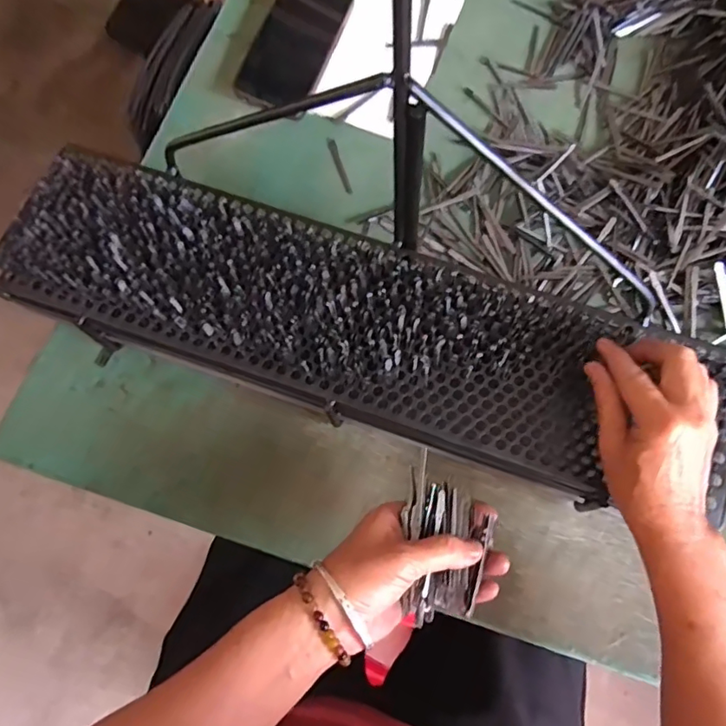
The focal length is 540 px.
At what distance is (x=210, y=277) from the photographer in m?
0.440

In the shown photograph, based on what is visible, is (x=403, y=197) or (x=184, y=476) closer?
(x=403, y=197)

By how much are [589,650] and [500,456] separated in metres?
0.179

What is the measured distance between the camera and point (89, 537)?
106.8cm

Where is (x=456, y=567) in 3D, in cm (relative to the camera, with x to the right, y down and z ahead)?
(6.0, 12.9, 32.9)

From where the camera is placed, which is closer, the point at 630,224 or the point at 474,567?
the point at 474,567

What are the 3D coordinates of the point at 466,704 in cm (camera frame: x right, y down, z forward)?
(8.6, 28.4, 42.6)

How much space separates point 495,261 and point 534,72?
0.237 m

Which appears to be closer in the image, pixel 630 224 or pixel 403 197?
pixel 403 197

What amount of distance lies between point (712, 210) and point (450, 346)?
29.5 cm

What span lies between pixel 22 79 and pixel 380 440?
146.8 centimetres

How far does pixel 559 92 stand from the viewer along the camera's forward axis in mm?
576

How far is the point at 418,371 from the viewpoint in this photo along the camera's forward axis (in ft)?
1.358

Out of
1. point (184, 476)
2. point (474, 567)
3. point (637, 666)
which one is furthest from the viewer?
point (184, 476)

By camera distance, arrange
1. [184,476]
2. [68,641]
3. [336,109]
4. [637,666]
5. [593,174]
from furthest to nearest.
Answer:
1. [68,641]
2. [336,109]
3. [593,174]
4. [184,476]
5. [637,666]

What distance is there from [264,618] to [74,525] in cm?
92.6

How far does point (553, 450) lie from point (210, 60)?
545mm

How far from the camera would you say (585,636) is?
16.08 inches

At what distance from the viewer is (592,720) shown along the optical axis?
910 mm

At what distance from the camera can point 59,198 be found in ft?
1.557

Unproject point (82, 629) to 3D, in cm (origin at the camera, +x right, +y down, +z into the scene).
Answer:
(-53.0, 51.0, 105.1)

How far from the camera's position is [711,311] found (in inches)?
18.83

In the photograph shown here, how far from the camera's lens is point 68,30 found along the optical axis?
1.421 metres
